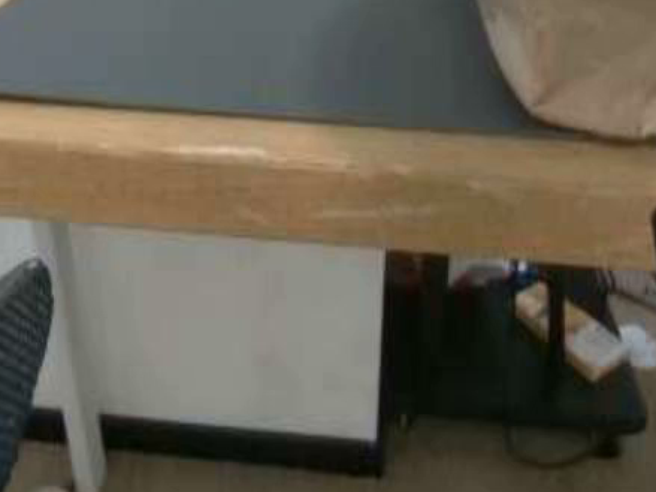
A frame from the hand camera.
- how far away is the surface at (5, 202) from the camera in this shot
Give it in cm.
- 24.7cm
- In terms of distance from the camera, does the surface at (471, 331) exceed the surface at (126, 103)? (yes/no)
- Yes
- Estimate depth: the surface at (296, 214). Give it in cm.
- 23.7cm
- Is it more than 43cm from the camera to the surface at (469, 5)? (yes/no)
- No
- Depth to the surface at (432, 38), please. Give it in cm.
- 30.6cm
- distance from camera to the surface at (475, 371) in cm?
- 125.1cm
